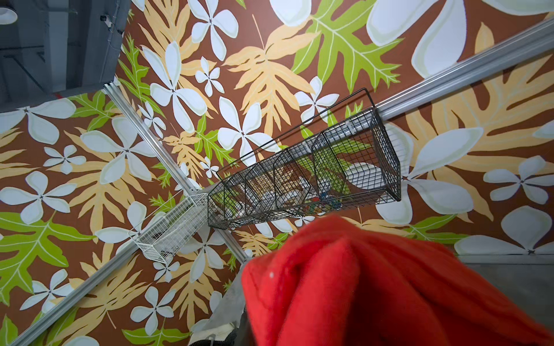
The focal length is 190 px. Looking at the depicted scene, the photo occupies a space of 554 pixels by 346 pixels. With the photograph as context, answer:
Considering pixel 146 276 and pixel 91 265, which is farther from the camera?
pixel 146 276

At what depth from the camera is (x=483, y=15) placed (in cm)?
27.5

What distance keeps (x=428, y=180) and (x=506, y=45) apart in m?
0.240

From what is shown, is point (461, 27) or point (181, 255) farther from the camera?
point (181, 255)

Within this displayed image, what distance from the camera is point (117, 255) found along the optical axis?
675mm

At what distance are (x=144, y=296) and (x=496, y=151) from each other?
1056 mm

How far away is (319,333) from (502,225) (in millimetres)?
570

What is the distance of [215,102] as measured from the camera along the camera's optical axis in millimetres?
583

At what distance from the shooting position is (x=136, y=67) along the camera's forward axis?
0.665 metres

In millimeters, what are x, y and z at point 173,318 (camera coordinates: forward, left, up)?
(762, 404, -537)

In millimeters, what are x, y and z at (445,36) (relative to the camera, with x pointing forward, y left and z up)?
(302, -262, 198)

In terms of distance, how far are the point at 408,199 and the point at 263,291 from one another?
507 millimetres

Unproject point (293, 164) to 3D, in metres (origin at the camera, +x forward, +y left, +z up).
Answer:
(0.570, -0.049, 0.021)

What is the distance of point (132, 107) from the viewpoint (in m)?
0.806

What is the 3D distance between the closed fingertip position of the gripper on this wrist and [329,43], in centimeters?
41.2

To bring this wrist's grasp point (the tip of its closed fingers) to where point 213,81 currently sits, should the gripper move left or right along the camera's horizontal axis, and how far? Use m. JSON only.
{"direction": "left", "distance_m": 0.175}

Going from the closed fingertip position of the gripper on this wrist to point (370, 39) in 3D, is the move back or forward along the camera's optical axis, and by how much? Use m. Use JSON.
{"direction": "forward", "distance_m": 0.249}

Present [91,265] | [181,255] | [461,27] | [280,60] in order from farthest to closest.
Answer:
1. [181,255]
2. [91,265]
3. [280,60]
4. [461,27]

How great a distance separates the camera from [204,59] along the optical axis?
0.521 meters

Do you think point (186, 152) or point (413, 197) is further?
point (186, 152)

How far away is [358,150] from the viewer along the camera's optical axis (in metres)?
0.459

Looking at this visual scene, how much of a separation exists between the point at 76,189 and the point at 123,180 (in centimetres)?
13.0

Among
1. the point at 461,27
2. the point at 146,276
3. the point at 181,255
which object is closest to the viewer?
the point at 461,27

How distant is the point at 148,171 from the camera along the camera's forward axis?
0.823m

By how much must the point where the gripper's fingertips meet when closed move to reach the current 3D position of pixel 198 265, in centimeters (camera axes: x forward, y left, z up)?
(78.5, 35.1, -34.5)

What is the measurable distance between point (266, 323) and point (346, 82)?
42.2 centimetres

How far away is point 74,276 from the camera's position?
596 millimetres
